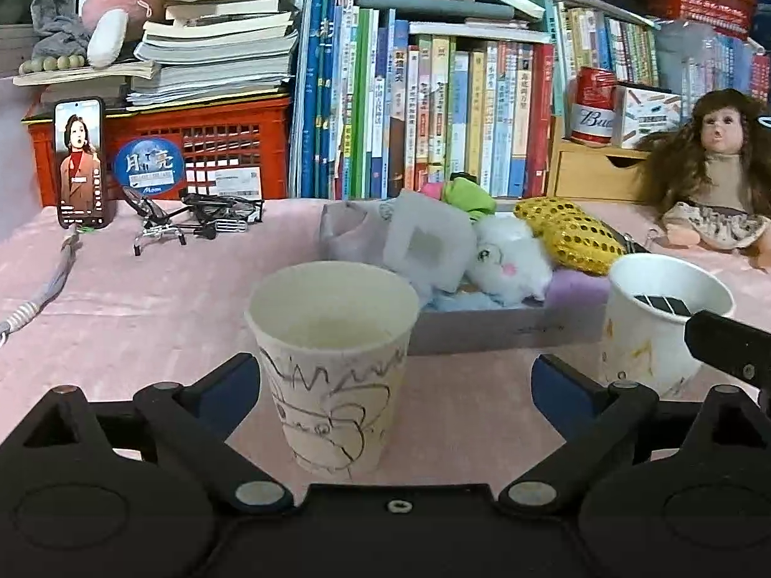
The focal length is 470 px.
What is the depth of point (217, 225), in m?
0.48
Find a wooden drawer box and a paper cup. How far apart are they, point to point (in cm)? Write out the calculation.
Wooden drawer box: at (586, 172), depth ≈ 64.2 cm
Paper cup: at (331, 327), depth ≈ 22.1 cm
Difference in the image plane ≈ 34.2 cm
Depth difference = 64.2 − 22.1 = 42.1 cm
Straight-line distance = √(difference in the image plane² + depth difference²) = √(34.2² + 42.1²) = 54.2 cm
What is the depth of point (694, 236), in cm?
48.3
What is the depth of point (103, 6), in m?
0.44
